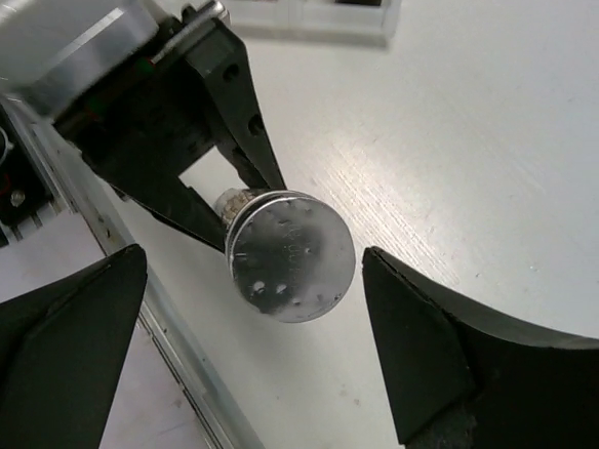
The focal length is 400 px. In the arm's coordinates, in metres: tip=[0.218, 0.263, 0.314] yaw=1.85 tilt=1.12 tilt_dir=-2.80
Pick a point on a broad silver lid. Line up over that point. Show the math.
Broad silver lid: pixel (289, 251)
Spot straight below the gripper: (265, 260)
Gap right in the image ≈ 0.011 m
Gap up in the image ≈ 0.004 m
Image right, in the arm's axes = (cos(yaw), sin(yaw)) = (cos(1.85), sin(1.85)) = (-0.276, 0.961)
Image up, in the arm's axes = (-sin(yaw), cos(yaw)) = (-0.961, -0.276)
Move = gap right × image right + gap up × image up = 0.011 × (-0.276, 0.961) + 0.004 × (-0.961, -0.276) = (-0.007, 0.009) m
New position = tip + move = (0.218, 0.263) + (-0.007, 0.009) = (0.211, 0.272) m
Length of the move = √((-0.007)² + 0.009²) = 0.011 m
Lined up before moving (within 0.02 m)? 0.011 < 0.02, so yes
